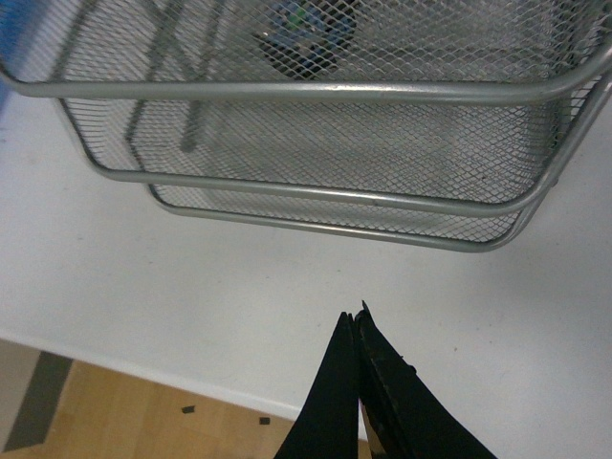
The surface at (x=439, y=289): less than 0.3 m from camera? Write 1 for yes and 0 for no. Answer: 1
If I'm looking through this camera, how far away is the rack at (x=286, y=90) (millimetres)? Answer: 136 mm
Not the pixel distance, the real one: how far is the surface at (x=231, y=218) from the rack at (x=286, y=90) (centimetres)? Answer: 16.6 cm
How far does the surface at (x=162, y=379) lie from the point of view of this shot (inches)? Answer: 11.1 in
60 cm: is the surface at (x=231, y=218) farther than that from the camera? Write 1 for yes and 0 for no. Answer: 0
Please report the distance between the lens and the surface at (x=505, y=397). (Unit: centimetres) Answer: 21.5 cm
